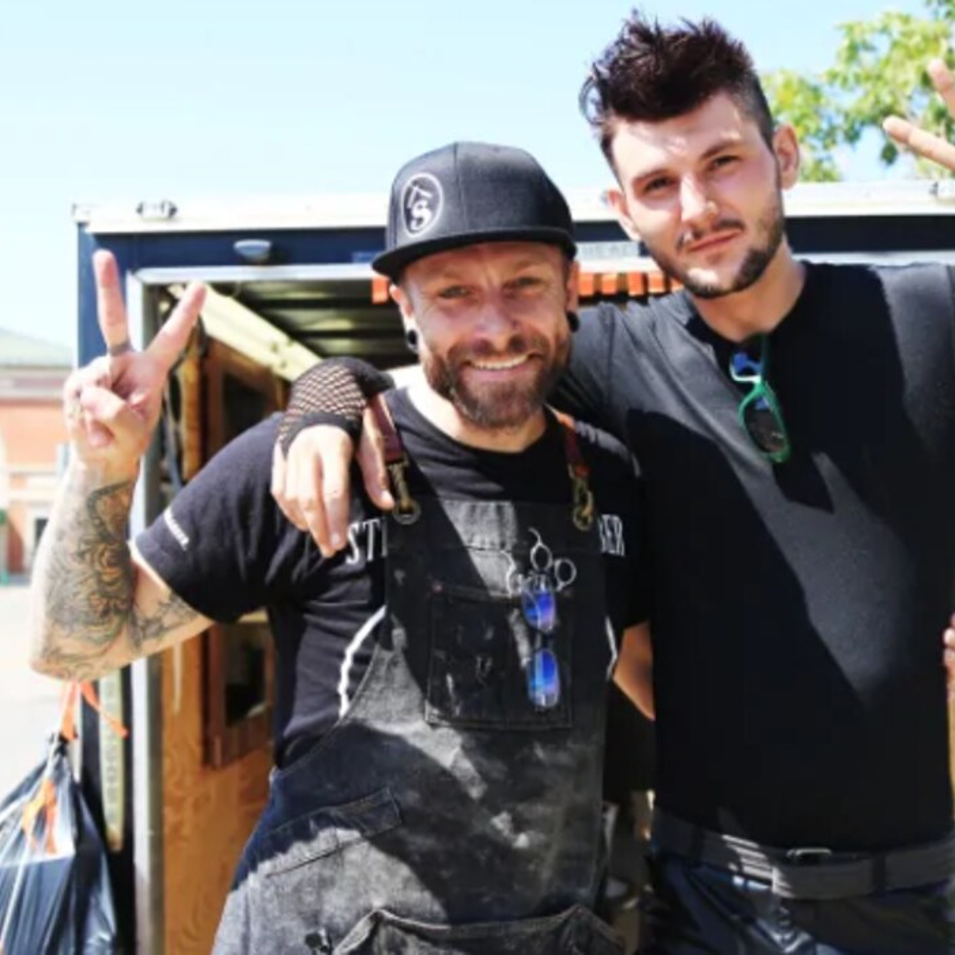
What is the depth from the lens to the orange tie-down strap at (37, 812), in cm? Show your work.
Edge pixels: (50, 779), (42, 852)
Physical span across the line of sight ≈ 19.4 cm
Apparent span = √((50 - 42)² + (852 - 779)²) = 73 px
Focal length ≈ 1380 px
Depth = focal length × physical span / apparent span = 1380 × 19.4 / 73 = 366.7 cm
